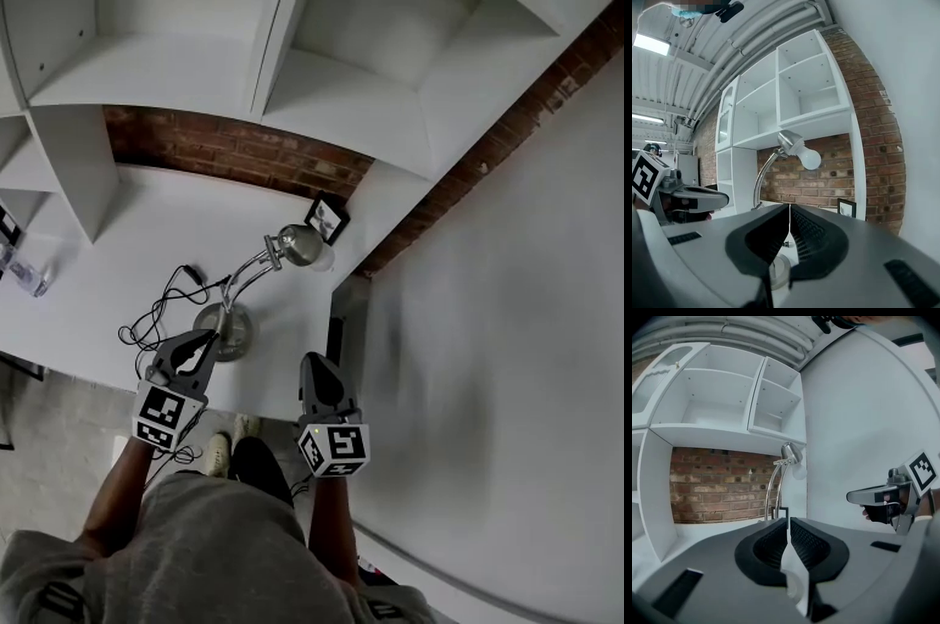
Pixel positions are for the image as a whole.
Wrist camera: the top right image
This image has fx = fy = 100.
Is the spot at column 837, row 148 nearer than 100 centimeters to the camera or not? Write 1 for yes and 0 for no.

1

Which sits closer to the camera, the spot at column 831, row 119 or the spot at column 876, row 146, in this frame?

the spot at column 831, row 119

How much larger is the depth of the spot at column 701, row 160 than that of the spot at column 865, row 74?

160.4 centimeters

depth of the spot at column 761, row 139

55.0 centimeters

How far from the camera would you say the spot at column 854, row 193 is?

49.4 centimeters

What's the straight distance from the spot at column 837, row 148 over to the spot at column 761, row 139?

45.7 centimeters

